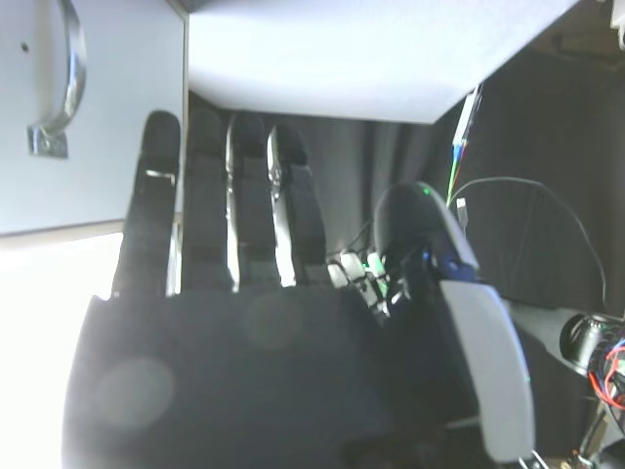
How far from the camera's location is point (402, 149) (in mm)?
917

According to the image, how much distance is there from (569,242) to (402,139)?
63.4 cm

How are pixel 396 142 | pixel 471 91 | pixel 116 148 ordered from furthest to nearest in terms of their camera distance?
pixel 396 142 → pixel 471 91 → pixel 116 148

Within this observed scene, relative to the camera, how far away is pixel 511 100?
3.072 feet

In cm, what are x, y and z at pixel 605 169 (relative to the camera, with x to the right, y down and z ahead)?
(94.6, -26.7, 95.3)

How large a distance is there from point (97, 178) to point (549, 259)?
1.160 meters

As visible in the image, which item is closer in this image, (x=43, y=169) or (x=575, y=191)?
(x=43, y=169)

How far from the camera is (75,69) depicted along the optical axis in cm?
22.2

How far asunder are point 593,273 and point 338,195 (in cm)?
87.4

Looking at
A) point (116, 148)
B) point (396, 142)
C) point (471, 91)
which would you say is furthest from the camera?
point (396, 142)

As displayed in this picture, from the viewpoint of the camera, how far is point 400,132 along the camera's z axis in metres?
0.911

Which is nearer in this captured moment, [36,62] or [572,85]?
[36,62]

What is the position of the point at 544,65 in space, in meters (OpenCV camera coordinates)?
(0.729, -0.588, 0.932)

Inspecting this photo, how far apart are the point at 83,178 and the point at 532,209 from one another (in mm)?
1114

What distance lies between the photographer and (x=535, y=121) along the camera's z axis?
3.087ft

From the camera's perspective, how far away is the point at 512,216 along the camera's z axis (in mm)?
936

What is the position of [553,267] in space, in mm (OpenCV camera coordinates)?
(756, 49, 954)

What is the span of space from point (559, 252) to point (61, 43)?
122.5cm

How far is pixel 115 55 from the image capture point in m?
0.278

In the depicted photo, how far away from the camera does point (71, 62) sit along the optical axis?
0.220 m

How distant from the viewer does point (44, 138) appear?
22.1cm

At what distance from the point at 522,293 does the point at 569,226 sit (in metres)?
0.269

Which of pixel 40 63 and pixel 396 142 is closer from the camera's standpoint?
pixel 40 63
